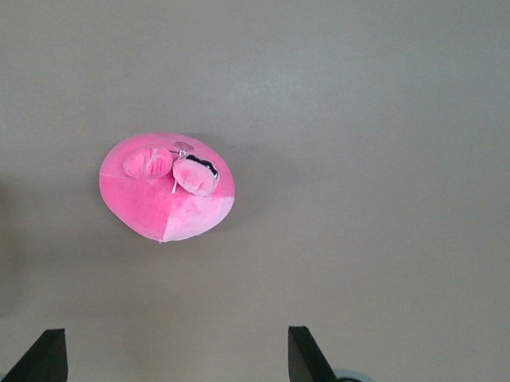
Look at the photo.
To point right at the toy seen at (x=166, y=184), the image-frame shift for the gripper is up.
Lining my fingers up with the toy seen at (x=166, y=184) takes a sideways move of 3 cm left.
The gripper's remaining advance to be level with the toy seen at (x=166, y=184) is 30 cm.
